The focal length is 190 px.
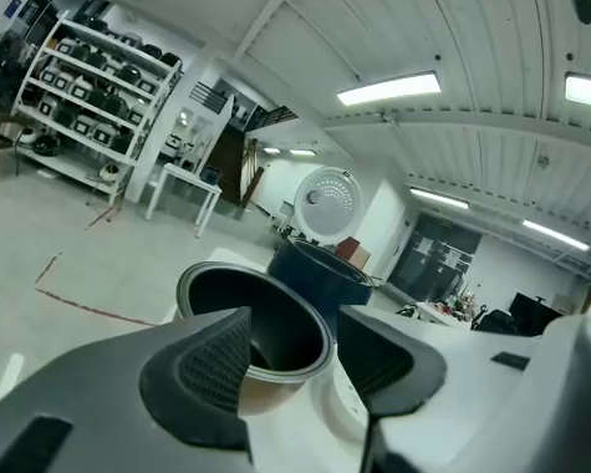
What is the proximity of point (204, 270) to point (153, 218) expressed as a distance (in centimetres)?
258.2

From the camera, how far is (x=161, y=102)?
184.5cm

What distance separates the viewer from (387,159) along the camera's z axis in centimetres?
332.7

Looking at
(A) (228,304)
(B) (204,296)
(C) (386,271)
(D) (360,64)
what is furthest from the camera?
(C) (386,271)

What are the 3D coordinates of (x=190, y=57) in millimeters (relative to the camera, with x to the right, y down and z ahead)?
(-1620, -2683, 1894)

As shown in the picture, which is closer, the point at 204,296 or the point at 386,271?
the point at 204,296

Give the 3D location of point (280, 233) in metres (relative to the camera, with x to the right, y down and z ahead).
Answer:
(-0.300, -0.060, 3.769)

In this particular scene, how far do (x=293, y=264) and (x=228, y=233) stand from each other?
3.10 meters

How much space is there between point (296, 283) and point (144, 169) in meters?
2.94

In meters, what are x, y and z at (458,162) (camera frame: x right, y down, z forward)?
(2.569, -1.098, 2.252)

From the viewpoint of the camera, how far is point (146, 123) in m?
1.80

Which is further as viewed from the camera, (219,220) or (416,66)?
(219,220)

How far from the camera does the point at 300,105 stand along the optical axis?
2.91 metres

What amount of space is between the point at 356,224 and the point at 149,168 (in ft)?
9.52

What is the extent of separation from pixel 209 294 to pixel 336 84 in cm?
298.4

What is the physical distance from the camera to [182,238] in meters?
2.17

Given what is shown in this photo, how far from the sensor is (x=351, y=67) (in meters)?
1.62

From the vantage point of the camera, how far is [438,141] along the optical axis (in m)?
2.12

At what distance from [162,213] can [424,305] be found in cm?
358.7

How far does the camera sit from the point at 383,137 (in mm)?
2816

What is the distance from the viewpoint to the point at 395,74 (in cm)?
147.0

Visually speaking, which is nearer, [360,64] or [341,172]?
[341,172]

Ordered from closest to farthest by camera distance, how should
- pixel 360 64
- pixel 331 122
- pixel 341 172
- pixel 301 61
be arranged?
pixel 341 172 < pixel 360 64 < pixel 301 61 < pixel 331 122
